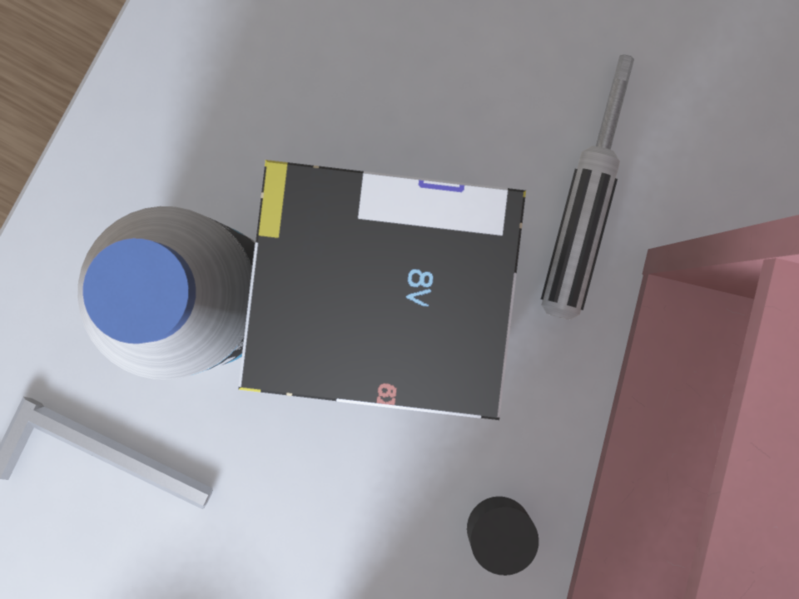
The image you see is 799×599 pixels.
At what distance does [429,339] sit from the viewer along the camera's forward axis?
0.350 metres

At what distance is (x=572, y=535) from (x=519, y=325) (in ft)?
0.282

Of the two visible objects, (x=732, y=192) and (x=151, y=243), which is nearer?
(x=151, y=243)

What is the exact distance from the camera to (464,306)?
1.150ft

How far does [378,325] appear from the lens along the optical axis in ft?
1.150

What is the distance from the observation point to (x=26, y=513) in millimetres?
471

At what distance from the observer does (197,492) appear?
463 mm

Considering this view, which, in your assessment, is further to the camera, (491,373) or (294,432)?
(294,432)

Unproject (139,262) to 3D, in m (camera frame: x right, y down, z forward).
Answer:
(-0.074, -0.011, 0.336)

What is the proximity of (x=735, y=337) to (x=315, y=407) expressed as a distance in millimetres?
167

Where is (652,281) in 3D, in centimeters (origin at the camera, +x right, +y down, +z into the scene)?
(9.8, -0.7, 46.1)

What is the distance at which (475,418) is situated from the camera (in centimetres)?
47.1

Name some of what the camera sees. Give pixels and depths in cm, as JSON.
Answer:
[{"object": "box", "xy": [382, 289], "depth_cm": 35.1}, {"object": "bottle", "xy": [167, 292], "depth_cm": 33.6}]

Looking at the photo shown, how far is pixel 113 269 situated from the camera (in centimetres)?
33.6

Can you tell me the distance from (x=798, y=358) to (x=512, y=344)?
17.6 cm

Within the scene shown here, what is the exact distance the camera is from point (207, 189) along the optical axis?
471 millimetres

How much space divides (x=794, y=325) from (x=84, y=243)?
0.283 m
